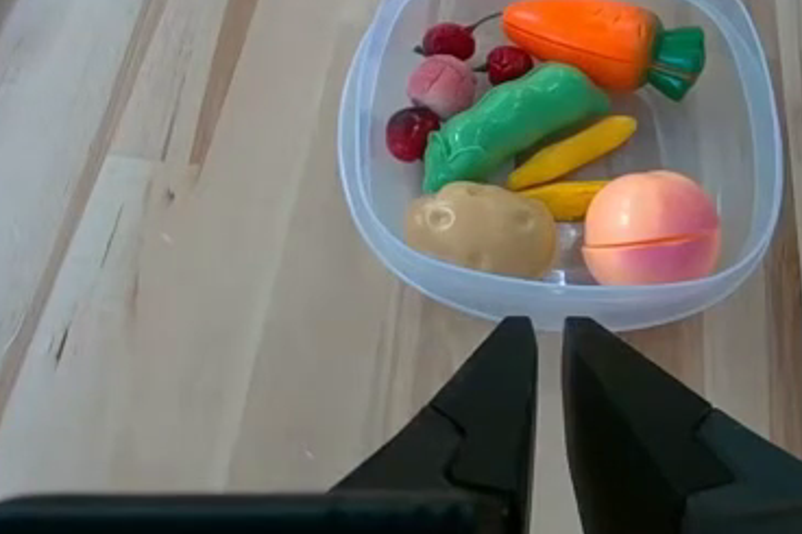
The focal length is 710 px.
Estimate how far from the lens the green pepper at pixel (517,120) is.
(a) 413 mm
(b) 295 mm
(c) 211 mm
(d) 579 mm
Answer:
b
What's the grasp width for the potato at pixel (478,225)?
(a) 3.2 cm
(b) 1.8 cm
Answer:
a
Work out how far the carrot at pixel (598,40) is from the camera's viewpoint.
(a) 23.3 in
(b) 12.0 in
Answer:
b
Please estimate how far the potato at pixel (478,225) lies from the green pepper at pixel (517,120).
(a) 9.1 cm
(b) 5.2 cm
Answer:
b
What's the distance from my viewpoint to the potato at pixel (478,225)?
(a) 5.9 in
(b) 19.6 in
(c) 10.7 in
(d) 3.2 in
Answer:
c
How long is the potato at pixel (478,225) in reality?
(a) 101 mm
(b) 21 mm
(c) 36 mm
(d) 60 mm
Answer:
d
